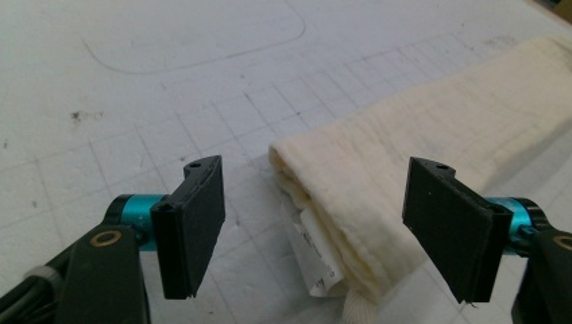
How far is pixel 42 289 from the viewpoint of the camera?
5.5 centimetres

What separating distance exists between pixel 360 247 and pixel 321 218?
0.060ft

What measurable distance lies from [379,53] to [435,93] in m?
0.06

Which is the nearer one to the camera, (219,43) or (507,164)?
(507,164)

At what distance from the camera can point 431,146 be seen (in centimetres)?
14.8

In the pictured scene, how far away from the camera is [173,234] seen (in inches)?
2.55

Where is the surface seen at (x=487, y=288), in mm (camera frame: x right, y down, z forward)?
(46, 29, 66)

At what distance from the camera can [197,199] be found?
0.241ft

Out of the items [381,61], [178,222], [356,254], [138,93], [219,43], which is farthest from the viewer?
[381,61]

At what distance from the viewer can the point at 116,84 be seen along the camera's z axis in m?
0.15

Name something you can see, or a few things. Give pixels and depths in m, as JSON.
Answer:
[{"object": "small white paper tag", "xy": [313, 261], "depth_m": 0.107}]

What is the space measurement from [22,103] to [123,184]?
0.06 meters

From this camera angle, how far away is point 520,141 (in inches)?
6.11

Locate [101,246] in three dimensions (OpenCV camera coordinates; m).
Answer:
(-0.038, 0.018, 0.060)

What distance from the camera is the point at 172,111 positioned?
0.479ft

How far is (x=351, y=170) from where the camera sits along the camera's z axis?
126 mm

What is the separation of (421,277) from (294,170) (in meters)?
0.07

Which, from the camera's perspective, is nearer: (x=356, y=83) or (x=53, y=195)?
(x=53, y=195)
